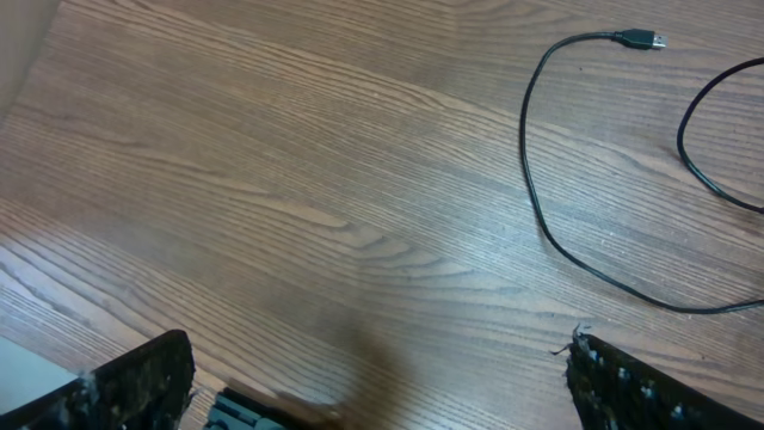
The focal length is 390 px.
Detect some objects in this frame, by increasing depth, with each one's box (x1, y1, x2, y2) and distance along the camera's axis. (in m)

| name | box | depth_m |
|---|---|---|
| black plastic part | [614, 29, 655, 50] | 0.383 |
| black USB cable | [519, 29, 764, 314] | 0.383 |

